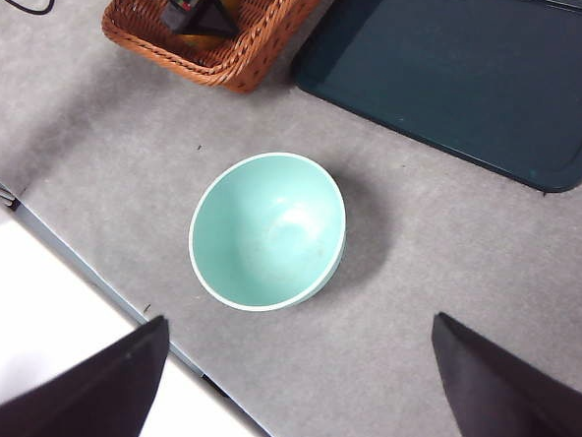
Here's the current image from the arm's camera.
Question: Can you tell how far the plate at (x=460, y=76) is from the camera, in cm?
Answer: 37.0 centimetres

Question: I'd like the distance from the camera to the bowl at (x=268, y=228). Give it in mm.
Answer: 376 millimetres

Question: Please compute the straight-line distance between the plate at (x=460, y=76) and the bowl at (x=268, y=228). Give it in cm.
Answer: 20.5 centimetres

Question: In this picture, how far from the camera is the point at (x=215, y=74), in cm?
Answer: 38.0 centimetres

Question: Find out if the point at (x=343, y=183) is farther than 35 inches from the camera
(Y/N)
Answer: N

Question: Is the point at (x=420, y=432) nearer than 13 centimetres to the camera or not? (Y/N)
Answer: N

